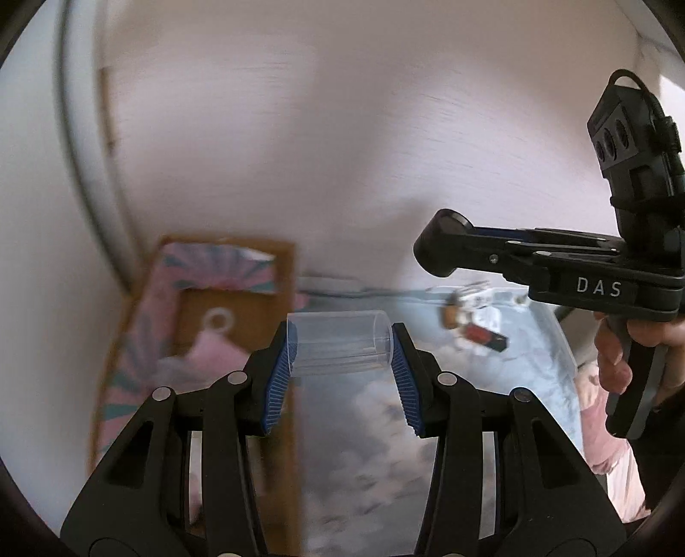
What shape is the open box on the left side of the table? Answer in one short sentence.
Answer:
The box is rectangular.
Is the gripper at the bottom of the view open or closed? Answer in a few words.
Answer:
Partly open, gripping a clear object
What's the z-distance of the spot located at (450, 315) from the camera?
Answer:
About 381 mm.
From the camera, how far is the point at (503, 77)?
Answer:
163 mm or so.
Which one's nearer, the floral cloth located at (385, 428) or the spot located at (475, 295)?
Answer:
It looks like the floral cloth is nearer.
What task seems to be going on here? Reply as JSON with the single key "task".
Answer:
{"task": "moving small items between a box and a table using hand-held grippers"}
distance from the spot located at (450, 315) to the spot located at (475, 295)?
Answer:
Looks like 57 mm.
